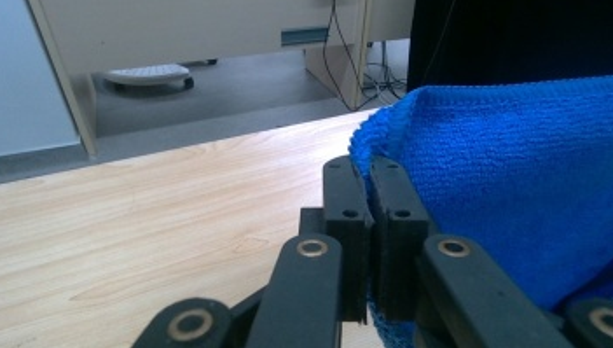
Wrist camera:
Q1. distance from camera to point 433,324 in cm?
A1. I'd say 7.1 cm.

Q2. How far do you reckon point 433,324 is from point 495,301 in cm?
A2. Around 1.9 cm, point to point.

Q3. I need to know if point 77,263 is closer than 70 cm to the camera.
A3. yes

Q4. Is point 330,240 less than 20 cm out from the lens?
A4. yes

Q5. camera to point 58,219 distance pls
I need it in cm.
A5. Roughly 36.3 cm from the viewpoint.

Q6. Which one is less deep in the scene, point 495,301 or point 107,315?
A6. That's point 495,301.

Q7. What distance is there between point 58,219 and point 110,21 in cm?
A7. Approximately 111.4 cm.

